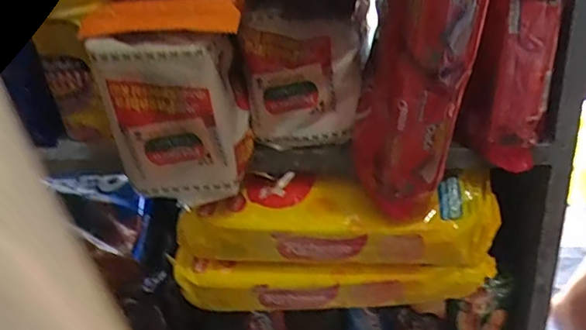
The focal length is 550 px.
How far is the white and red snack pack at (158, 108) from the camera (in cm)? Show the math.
Edges: (189, 32), (189, 206)
True size ≈ 11.3 cm
Size in pixels = 206 - 32 = 174 px
Distance = focal length * true size / size in pixels = 550 * 11.3 / 174 = 35.7 cm
